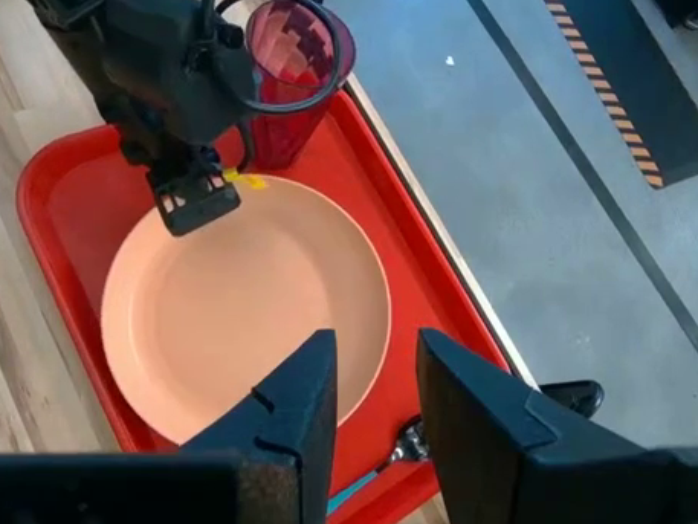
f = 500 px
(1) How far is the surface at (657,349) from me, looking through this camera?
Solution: 173.0 centimeters
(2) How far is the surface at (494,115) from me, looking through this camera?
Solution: 184.6 centimeters
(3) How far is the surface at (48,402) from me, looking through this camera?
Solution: 40.5 centimeters
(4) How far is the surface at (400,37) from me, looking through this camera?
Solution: 183.9 centimeters
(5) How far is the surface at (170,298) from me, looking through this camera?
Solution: 45.3 centimeters
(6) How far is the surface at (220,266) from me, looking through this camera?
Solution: 47.8 centimeters
